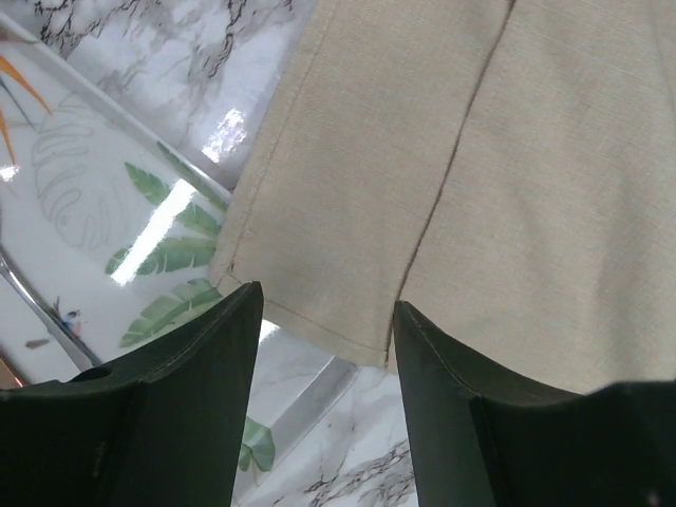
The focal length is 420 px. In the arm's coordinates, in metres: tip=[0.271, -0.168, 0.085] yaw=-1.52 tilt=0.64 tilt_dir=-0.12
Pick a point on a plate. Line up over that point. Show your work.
Plate: at (111, 221)
Where the gripper would land: (312, 262)
Error right in the picture ≈ -0.094 m
Error up in the picture ≈ 0.025 m
Picture right, in the arm's axes = (cos(yaw), sin(yaw)) = (cos(-1.52), sin(-1.52)) = (0.051, -0.999)
Picture up, in the arm's axes = (-sin(yaw), cos(yaw)) = (0.999, 0.051)
Move = error right × picture right + error up × picture up = -0.094 × (0.051, -0.999) + 0.025 × (0.999, 0.051) = (0.020, 0.095) m
Target = tip + move = (0.271, -0.168) + (0.020, 0.095) = (0.291, -0.073) m
Length of the move = √(0.020² + 0.095²) = 0.097 m
Lined up already (within 0.02 m)? 0.097 ≥ 0.02, so no
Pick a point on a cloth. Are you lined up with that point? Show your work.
Cloth: at (463, 158)
Where the gripper would land: (312, 262)
Error right in the picture ≈ 0.079 m
Error up in the picture ≈ 0.051 m
Picture right, in the arm's axes = (cos(yaw), sin(yaw)) = (cos(-1.52), sin(-1.52)) = (0.051, -0.999)
Picture up, in the arm's axes = (-sin(yaw), cos(yaw)) = (0.999, 0.051)
Move = error right × picture right + error up × picture up = 0.079 × (0.051, -0.999) + 0.051 × (0.999, 0.051) = (0.055, -0.076) m
Target = tip + move = (0.271, -0.168) + (0.055, -0.076) = (0.326, -0.244) m
Length of the move = √(0.055² + (-0.076)²) = 0.094 m
Lined up (within 0.02 m)? 0.094 ≥ 0.02, so no
